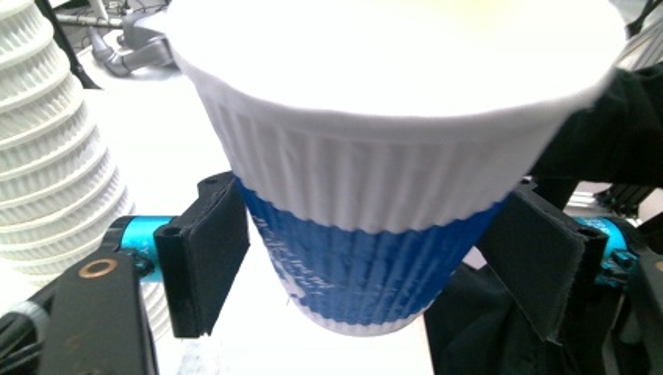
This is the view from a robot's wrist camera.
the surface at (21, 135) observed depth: 142 millimetres
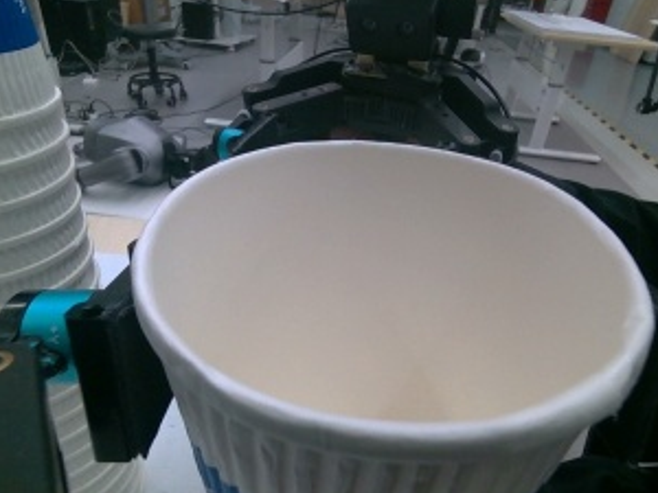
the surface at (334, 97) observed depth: 228 millimetres
